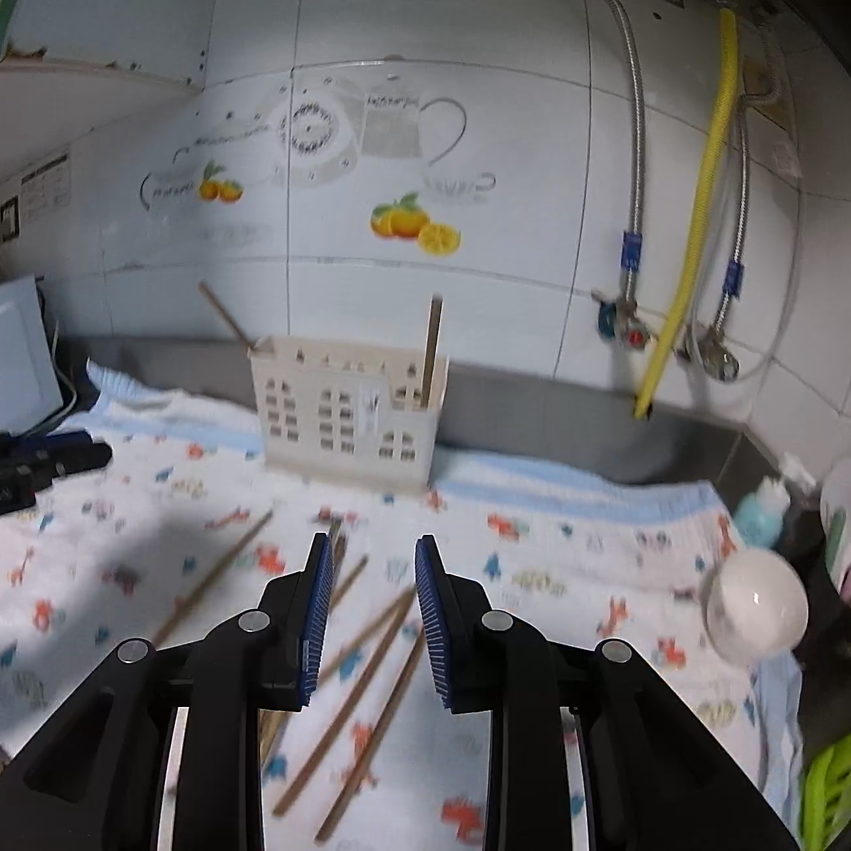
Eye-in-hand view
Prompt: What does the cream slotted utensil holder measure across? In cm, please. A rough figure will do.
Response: 19 cm

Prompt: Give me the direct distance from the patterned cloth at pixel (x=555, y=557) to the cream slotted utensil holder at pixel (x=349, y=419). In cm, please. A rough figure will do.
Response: 25 cm

